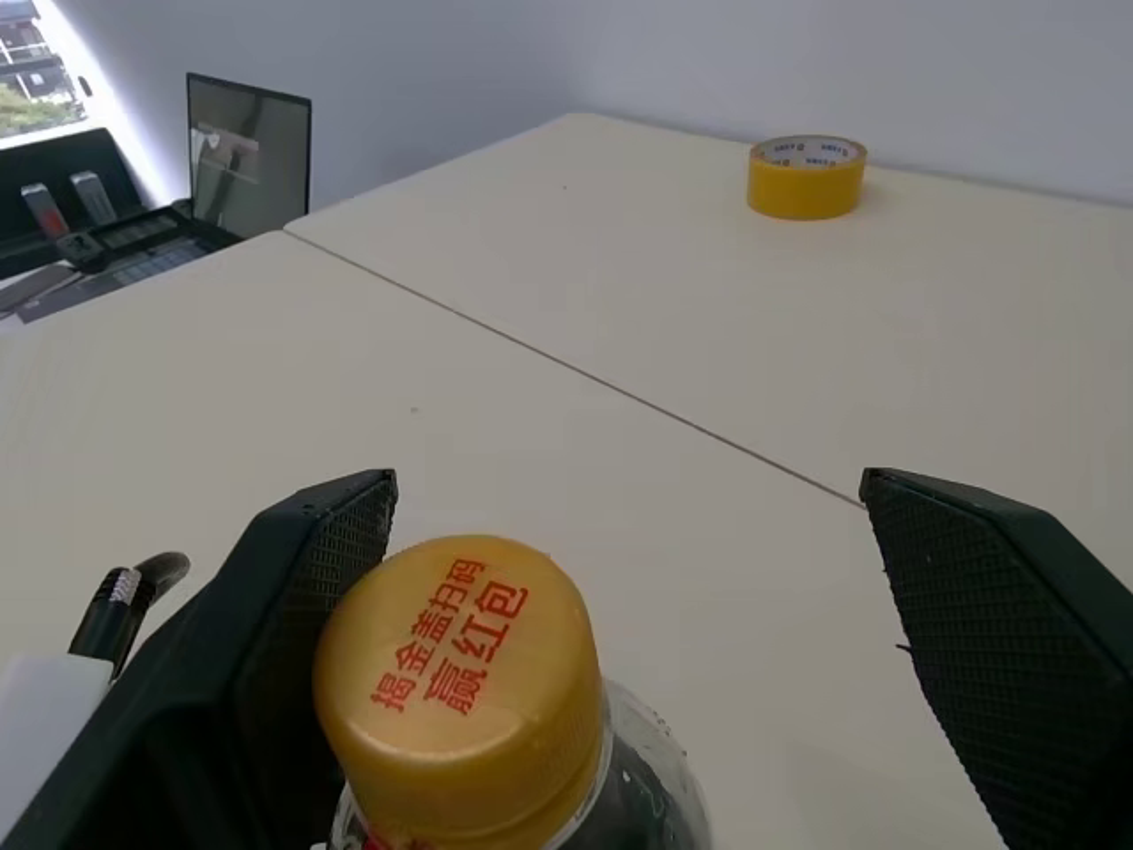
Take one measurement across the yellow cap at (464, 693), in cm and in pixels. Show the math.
Real size ≈ 2.9 cm
Endpoints: (314, 693), (601, 693)
Size in pixels = 601 - 314 = 287 px
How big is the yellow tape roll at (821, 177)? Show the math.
Real size ≈ 7.5 cm
Endpoints: (749, 177), (861, 177)
Size in pixels = 861 - 749 = 112 px
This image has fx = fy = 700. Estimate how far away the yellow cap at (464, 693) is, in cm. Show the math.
Depth = focal length * real size / size in pixels = 700 * 2.9 / 287 = 7.1 cm
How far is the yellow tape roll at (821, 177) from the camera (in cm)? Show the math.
Depth = focal length * real size / size in pixels = 700 * 7.5 / 112 = 46.9 cm
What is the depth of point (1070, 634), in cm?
6.2
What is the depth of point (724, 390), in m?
0.349
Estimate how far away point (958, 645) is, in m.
0.078
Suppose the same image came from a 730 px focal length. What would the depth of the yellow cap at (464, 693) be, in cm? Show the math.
Depth = focal length * real size / size in pixels = 730 * 2.9 / 287 = 7.4 cm
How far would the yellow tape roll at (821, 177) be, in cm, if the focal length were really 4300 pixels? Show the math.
Depth = focal length * real size / size in pixels = 4300 * 7.5 / 112 = 287.9 cm
